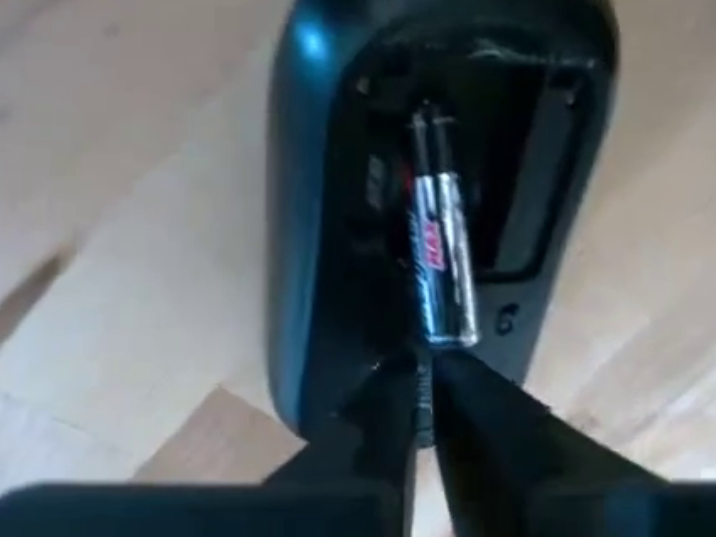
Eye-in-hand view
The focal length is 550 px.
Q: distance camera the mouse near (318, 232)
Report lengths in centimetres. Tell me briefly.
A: About 9.7 centimetres from the camera.
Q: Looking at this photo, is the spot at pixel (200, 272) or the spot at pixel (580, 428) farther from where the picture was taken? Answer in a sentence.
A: The farther one is the spot at pixel (580, 428).
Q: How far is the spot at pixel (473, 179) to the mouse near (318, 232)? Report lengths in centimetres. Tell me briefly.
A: Estimated: 2.9 centimetres.
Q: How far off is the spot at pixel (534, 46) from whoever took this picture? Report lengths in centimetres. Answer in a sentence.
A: It's about 8.7 centimetres away.
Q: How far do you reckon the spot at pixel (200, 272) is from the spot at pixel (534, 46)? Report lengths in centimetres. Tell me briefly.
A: Somewhere around 7.9 centimetres.
